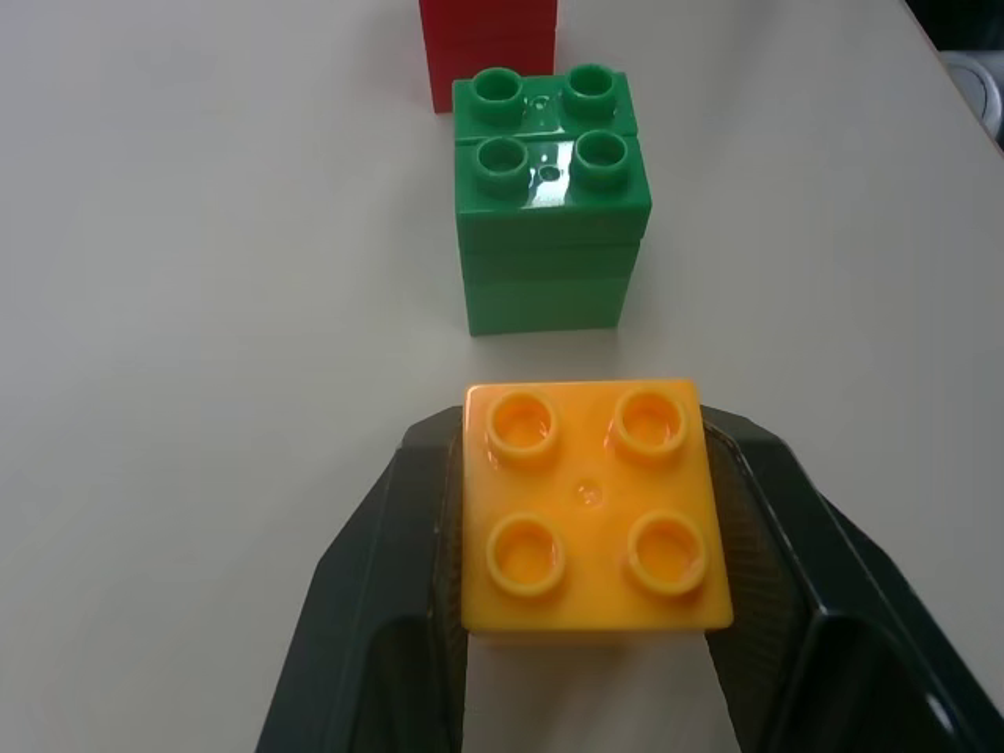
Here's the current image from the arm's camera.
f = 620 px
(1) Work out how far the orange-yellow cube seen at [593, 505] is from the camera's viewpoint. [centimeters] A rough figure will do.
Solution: 8 centimeters
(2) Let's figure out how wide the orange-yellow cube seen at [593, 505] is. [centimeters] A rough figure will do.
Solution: 3 centimeters
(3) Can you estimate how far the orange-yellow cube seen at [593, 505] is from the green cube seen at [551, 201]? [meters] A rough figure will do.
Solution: 0.05 meters
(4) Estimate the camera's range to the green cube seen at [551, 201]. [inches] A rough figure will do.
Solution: 4 inches
